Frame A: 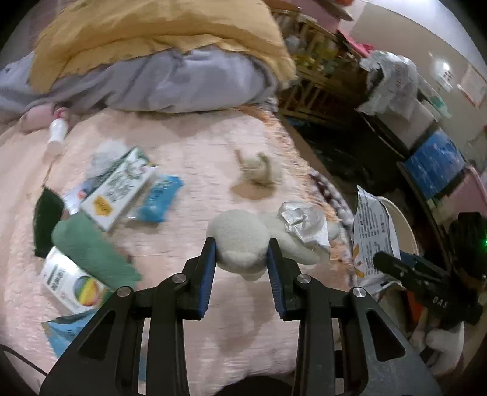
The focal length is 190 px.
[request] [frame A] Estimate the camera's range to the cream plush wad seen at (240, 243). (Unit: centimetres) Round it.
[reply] Around 11 cm.
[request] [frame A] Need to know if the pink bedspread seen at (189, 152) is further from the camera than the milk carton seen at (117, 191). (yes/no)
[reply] Yes.
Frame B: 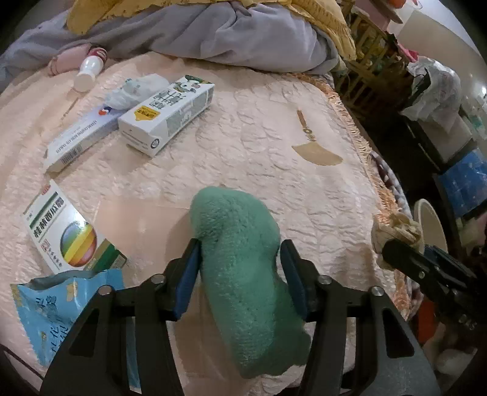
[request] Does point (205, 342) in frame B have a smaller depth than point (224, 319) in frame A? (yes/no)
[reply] Yes.
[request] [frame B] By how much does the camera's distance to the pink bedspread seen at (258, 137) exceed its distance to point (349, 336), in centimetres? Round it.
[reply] Around 10 cm.
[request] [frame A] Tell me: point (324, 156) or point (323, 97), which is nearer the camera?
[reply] Point (323, 97).
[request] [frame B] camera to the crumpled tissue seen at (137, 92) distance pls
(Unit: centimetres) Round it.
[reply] Around 17 cm.
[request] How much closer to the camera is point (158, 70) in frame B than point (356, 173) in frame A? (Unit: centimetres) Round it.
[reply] 106 cm.
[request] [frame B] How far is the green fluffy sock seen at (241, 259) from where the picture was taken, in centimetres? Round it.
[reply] Around 11 cm.
